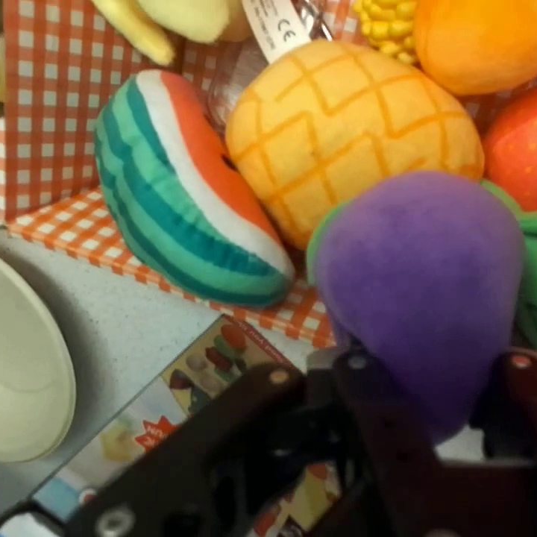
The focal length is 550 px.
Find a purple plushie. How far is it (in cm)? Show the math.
Pixel: (421, 261)
Opposite edges: (366, 348), (509, 208)
Size in the image = sqrt((509 - 366)**2 + (348 - 208)**2) = 200 px
Real size ~ 5.2 cm
Depth = focal length * real size / size in the image = 550 * 5.2 / 200 = 14.3 cm
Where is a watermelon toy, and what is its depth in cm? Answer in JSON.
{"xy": [190, 195], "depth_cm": 19.3}
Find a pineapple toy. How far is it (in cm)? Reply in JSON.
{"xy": [345, 126], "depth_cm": 19.1}
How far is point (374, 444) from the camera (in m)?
0.092
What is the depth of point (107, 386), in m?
0.367
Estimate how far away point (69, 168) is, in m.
0.246
